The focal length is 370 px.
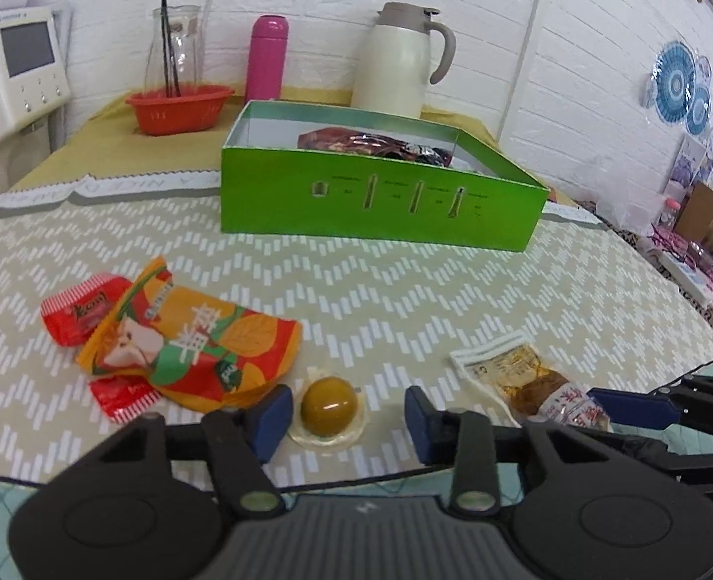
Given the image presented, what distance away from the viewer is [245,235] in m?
0.270

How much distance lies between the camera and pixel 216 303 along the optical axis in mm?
177

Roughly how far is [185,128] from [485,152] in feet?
1.382

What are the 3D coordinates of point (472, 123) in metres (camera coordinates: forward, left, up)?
(0.723, -0.251, 0.367)

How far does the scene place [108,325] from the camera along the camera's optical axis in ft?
0.459

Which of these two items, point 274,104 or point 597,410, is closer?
point 597,410

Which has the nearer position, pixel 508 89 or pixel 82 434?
pixel 82 434

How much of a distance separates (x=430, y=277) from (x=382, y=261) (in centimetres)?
3.7

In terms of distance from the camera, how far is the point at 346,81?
636mm

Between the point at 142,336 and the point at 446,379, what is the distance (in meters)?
0.152

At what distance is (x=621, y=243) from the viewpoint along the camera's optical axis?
43.7 cm

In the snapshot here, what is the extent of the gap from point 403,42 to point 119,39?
521mm

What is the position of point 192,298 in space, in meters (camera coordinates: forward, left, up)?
(0.171, 0.082, -0.004)

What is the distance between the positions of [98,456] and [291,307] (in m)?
0.154

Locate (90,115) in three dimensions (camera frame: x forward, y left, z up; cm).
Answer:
(52.2, 52.2, 34.5)

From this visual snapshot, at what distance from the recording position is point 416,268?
27.1cm

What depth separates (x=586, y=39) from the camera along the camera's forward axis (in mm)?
627

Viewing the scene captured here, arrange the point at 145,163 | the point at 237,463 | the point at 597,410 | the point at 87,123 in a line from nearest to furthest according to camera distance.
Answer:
the point at 237,463, the point at 597,410, the point at 145,163, the point at 87,123

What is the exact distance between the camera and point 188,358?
0.467ft

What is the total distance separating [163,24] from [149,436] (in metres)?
0.570

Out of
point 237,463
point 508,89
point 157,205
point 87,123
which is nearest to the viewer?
point 237,463

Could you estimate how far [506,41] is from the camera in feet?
2.060

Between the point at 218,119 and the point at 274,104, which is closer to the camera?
the point at 274,104
